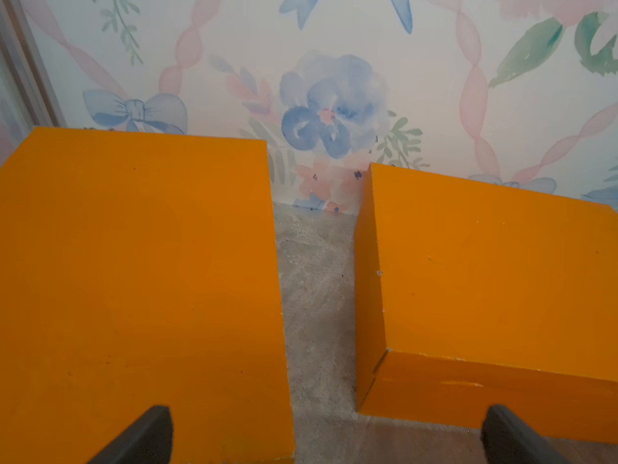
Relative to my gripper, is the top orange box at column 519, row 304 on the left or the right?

Right, judging by the image.

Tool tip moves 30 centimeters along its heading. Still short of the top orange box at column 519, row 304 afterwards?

No.

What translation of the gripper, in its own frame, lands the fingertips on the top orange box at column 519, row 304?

The gripper should go 16.8 centimeters to the right, 9.6 centimeters down and 16.9 centimeters forward.

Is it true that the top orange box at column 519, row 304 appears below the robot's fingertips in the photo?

No.

